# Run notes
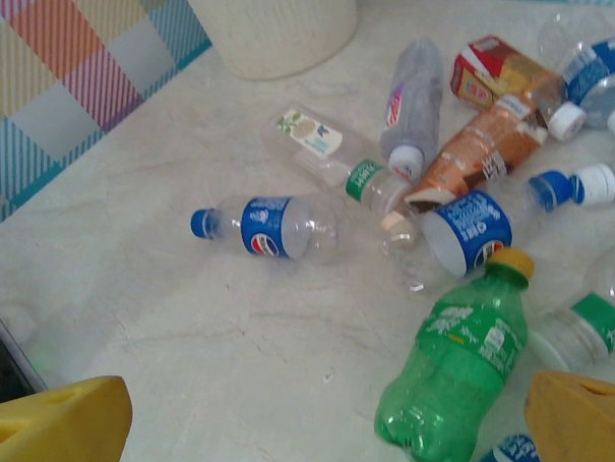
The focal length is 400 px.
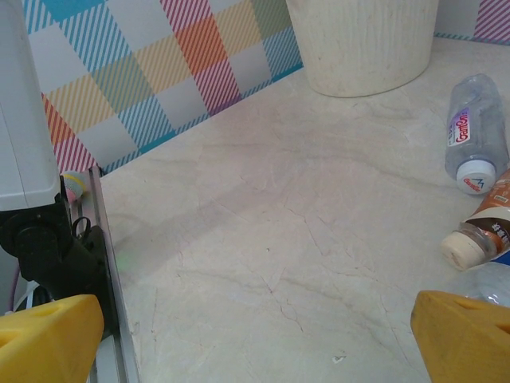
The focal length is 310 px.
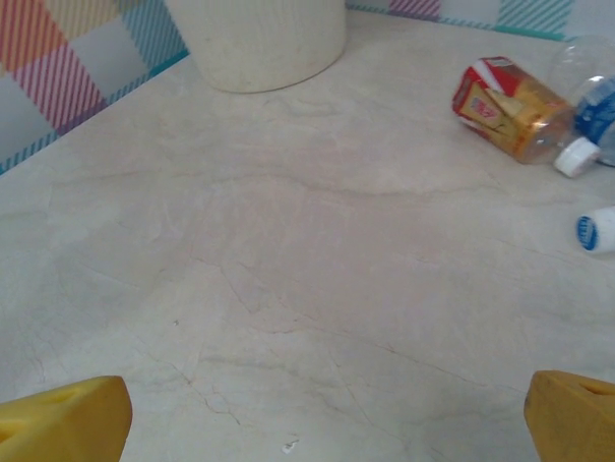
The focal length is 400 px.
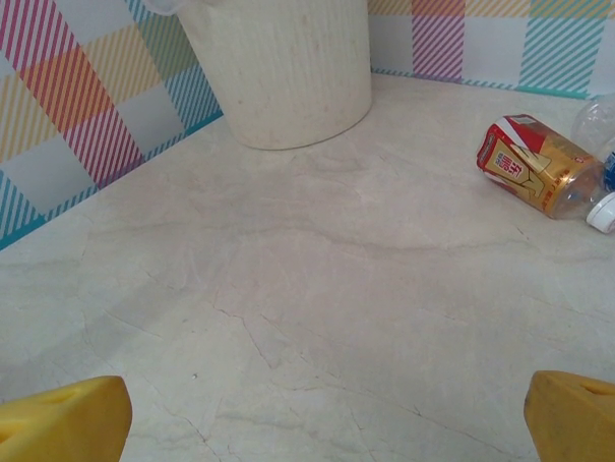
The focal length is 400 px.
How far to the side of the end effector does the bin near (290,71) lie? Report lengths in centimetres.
left 4
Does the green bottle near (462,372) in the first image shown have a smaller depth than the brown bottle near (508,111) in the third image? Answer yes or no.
Yes
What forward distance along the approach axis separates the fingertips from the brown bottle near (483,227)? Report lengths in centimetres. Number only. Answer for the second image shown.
16
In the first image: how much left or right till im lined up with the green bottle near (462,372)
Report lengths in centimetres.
right 8
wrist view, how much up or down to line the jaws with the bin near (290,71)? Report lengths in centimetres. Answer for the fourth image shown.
up 5
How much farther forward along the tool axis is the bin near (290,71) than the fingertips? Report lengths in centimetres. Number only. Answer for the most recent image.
44
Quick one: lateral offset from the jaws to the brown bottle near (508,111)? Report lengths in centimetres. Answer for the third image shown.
right 16
